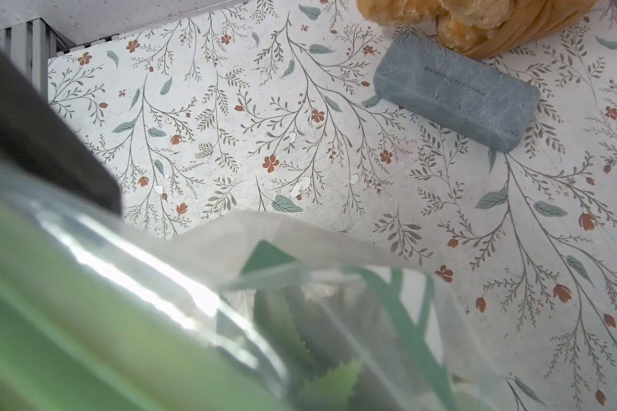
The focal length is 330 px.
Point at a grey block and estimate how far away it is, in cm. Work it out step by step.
Location: (454, 98)
Opposite edges: (382, 58), (531, 126)
Size in pixels = √((531 − 382)² + (126 − 58)²) = 164 px
Physical size ≈ 16.4 cm
Depth = focal length × physical size / size in pixels = 330 × 16.4 / 164 = 33.0 cm
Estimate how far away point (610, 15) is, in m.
0.410
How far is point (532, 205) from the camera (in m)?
0.338
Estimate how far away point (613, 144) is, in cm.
35.5
